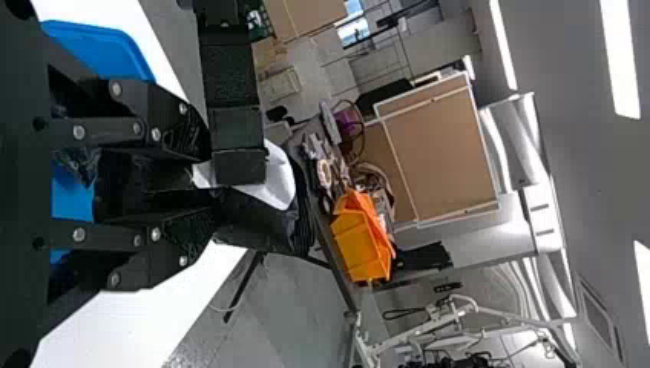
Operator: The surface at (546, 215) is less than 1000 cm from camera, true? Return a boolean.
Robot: True
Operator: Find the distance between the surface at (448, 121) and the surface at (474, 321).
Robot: Around 3053 mm
